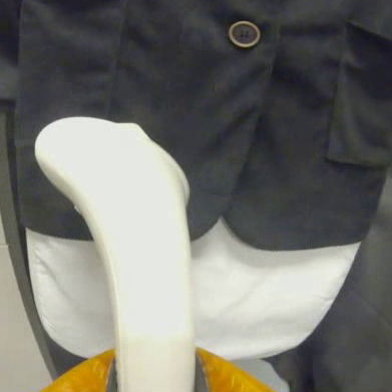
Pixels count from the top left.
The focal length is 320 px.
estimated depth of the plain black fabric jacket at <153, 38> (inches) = 8.2
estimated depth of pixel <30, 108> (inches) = 8.2
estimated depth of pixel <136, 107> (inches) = 8.8
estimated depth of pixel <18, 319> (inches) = 14.3
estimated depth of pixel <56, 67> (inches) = 8.0
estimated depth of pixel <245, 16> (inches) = 8.3
